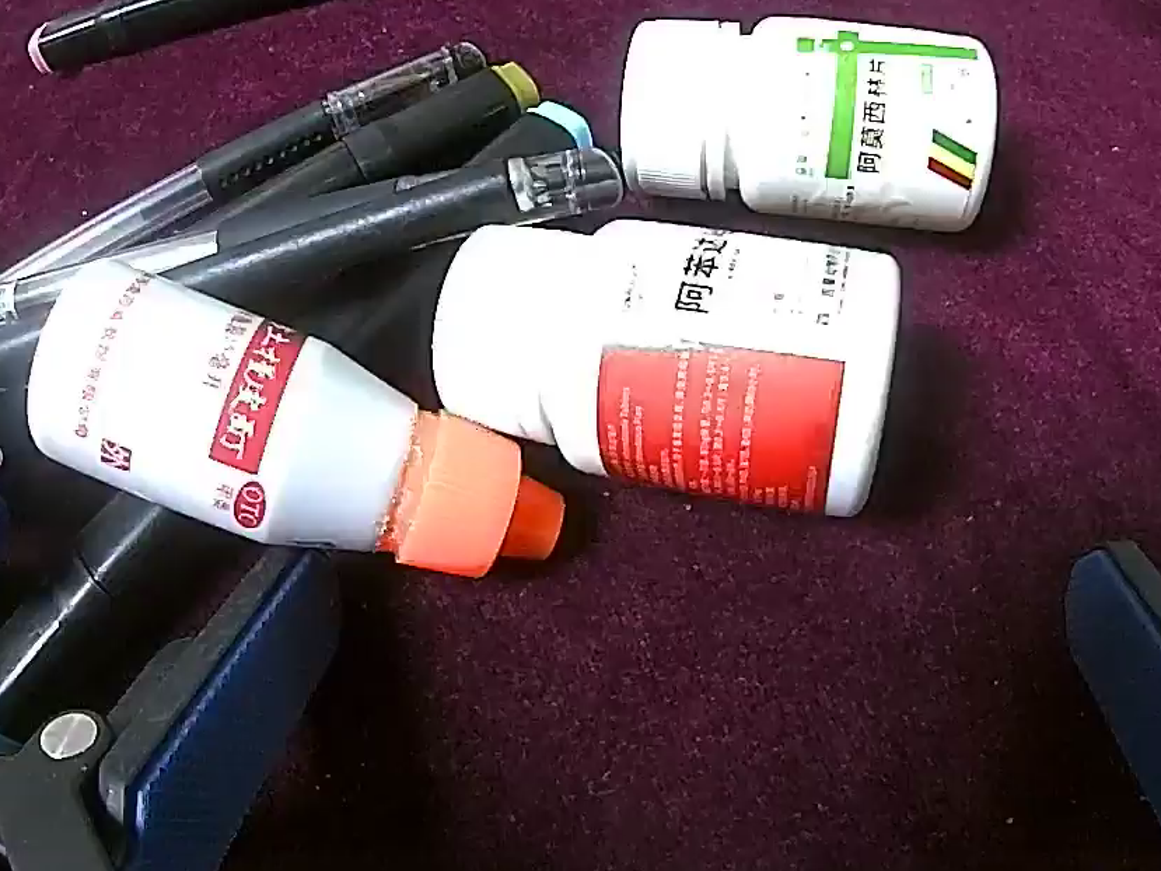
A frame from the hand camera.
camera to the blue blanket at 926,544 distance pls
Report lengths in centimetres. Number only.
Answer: not visible
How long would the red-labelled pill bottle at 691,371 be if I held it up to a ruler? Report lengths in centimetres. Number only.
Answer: 6
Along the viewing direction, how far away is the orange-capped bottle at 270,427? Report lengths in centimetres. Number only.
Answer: 9
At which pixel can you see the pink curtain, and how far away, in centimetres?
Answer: not found
